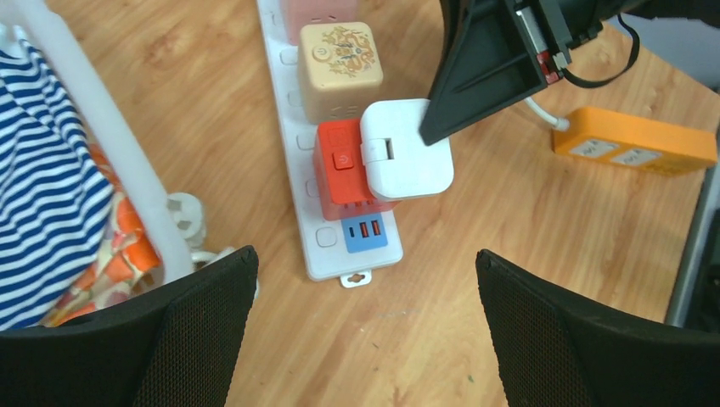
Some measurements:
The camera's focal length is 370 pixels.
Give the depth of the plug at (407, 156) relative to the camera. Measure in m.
0.236 m.
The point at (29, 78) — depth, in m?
0.250 m.
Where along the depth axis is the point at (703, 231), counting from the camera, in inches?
15.7 in.
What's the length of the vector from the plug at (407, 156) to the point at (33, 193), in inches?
9.7 in.
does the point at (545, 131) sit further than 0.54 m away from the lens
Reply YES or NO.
NO.
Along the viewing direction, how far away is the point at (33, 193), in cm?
23.8 cm.
